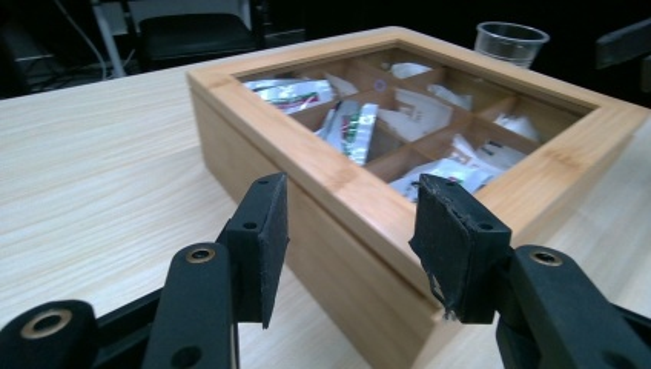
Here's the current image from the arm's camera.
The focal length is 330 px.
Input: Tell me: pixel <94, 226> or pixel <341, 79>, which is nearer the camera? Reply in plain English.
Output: Pixel <94, 226> is closer to the camera.
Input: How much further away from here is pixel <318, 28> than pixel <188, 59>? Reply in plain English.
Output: The gap is 0.459 meters.
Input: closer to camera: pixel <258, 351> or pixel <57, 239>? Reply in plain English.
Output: Pretty sure it's pixel <258, 351>.
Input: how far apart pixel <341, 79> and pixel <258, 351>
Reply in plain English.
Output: approx 0.243 meters
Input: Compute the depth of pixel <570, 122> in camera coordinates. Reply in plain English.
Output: Around 0.245 meters.
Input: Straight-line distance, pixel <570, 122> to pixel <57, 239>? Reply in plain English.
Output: ~0.375 meters
